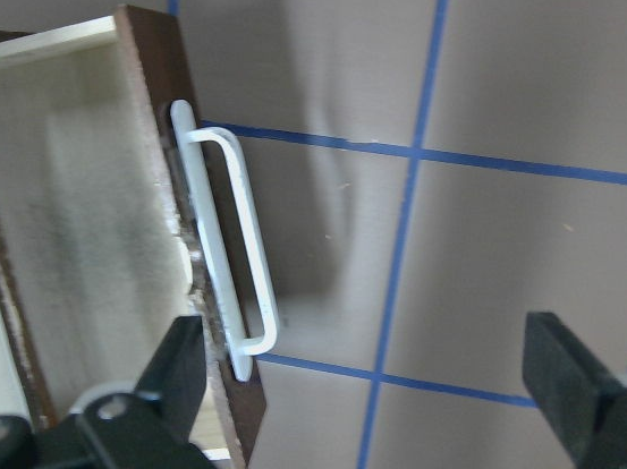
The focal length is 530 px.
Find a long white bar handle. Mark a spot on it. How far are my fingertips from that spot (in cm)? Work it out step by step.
Where the fingertips would meet: pixel (362, 324), depth ≈ 15.9 cm
Long white bar handle: pixel (242, 347), depth ≈ 36.5 cm
Ahead = object depth − fingertip depth = 36.5 − 15.9 = 20.6 cm
Right of the fingertips ≈ -6.8 cm
Down from the fingertips ≈ 6.6 cm
Distance = √(ahead² + right² + down²) = √(20.6² + (-6.8)² + 6.6²) = 22.7 cm
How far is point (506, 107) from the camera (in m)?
0.456
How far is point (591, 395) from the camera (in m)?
0.109
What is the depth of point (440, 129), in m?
0.472
